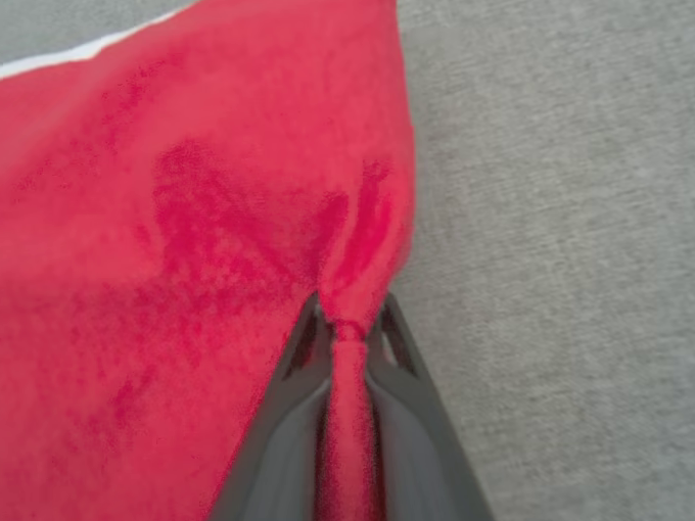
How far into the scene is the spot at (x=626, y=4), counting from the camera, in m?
The spot at (x=626, y=4) sits about 0.138 m away.
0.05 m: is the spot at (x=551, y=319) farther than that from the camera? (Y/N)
Y.
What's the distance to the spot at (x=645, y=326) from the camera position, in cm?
Close to 11.1 cm.
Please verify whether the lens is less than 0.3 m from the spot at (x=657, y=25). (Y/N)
Y.
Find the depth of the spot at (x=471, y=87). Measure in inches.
That's 5.4 in.
